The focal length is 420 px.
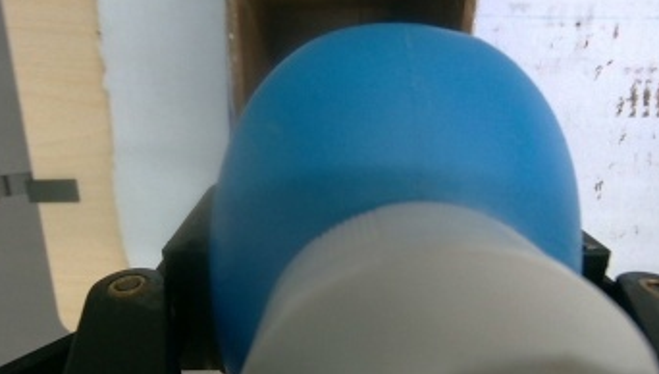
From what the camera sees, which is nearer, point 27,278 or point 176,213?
point 176,213

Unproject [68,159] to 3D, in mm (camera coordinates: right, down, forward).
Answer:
(-226, -24, 356)

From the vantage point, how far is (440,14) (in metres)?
0.202

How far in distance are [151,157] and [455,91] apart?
31.6cm

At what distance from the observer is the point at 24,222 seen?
42.50 inches

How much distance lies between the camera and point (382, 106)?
0.273 ft

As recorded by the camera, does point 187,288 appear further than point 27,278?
No

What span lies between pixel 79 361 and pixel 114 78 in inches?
12.50

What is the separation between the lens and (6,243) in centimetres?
109.7

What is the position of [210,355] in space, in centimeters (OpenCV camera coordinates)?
(-2.7, 3.9, 9.5)

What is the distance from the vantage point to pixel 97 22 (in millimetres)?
326

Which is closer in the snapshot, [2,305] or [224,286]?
[224,286]

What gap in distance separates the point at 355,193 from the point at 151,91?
30.6 centimetres

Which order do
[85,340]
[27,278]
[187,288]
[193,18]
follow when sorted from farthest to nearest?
[27,278] > [193,18] > [187,288] > [85,340]

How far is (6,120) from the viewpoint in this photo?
3.302 feet

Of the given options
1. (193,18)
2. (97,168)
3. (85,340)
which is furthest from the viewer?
(97,168)

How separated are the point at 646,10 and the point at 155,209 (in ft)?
1.409

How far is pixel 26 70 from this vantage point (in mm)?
337

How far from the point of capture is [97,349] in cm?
6.8

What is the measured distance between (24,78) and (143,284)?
348 millimetres

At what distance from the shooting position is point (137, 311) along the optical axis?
0.254 feet

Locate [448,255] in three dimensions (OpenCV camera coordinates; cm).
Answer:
(1.7, 1.0, 6.2)

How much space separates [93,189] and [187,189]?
0.087 m
